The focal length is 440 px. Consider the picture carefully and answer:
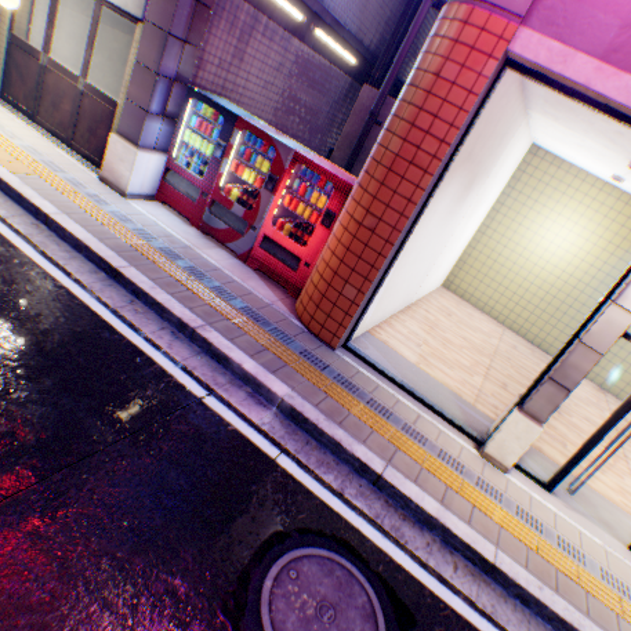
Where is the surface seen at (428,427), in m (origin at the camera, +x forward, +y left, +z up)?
(5.84, -1.54, -1.52)

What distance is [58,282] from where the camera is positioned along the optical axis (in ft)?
17.8

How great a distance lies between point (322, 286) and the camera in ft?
21.2

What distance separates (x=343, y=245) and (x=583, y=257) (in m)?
8.24

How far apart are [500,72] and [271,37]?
5.25m

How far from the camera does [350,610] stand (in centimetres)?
341

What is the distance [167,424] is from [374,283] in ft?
10.7

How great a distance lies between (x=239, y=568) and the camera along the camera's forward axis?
3346mm

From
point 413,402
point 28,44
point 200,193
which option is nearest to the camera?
point 413,402

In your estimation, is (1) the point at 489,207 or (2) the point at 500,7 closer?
(2) the point at 500,7

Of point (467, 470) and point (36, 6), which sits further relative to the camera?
point (36, 6)

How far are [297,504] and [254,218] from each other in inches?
190

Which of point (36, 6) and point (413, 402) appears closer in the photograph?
point (413, 402)

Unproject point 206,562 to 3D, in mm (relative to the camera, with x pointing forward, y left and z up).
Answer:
(3282, 797, -1836)

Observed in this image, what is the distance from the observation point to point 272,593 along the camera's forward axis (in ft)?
10.8

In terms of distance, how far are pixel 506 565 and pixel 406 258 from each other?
4362 mm

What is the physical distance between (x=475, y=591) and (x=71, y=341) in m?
4.69

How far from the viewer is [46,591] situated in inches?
108

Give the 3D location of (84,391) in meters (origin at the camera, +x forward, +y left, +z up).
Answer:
(4.18, 2.10, -0.71)

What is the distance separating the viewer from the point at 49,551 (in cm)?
293

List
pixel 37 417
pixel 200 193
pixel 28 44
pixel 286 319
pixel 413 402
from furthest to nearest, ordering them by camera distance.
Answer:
pixel 28 44 → pixel 200 193 → pixel 286 319 → pixel 413 402 → pixel 37 417

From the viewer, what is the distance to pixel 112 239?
6427 mm

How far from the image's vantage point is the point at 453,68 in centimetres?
506
